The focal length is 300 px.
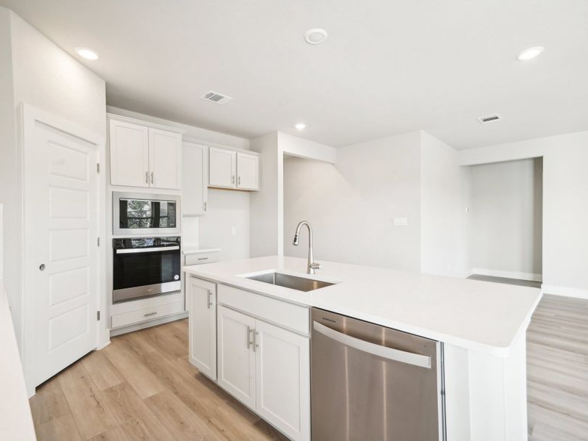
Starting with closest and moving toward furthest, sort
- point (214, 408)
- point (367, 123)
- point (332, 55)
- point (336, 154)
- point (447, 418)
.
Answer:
point (447, 418) → point (214, 408) → point (332, 55) → point (367, 123) → point (336, 154)

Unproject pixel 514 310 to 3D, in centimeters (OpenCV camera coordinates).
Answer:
(95, 39, 130)

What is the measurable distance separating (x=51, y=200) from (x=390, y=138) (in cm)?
455

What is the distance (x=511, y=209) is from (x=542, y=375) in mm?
4868

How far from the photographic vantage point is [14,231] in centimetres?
205

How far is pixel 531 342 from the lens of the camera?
314 cm

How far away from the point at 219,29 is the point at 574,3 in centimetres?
236

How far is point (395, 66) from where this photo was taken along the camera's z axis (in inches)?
107

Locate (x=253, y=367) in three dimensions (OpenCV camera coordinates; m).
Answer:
(-0.25, 0.90, 1.84)

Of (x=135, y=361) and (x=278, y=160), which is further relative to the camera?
(x=278, y=160)

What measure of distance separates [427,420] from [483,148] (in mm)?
6007

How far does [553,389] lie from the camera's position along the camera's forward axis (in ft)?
7.39

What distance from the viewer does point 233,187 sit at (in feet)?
14.6

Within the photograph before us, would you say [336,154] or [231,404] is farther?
[336,154]

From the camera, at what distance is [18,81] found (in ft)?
6.70

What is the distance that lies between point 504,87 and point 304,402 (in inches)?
141

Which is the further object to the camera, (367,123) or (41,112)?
(367,123)

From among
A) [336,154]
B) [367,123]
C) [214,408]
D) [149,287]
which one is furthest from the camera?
[336,154]

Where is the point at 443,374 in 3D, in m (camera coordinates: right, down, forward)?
(0.54, 0.56, 1.10)

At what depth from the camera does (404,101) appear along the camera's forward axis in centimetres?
352

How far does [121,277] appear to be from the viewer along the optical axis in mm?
3199

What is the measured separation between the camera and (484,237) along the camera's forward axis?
6.67m

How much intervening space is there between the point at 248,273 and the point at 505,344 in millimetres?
1575
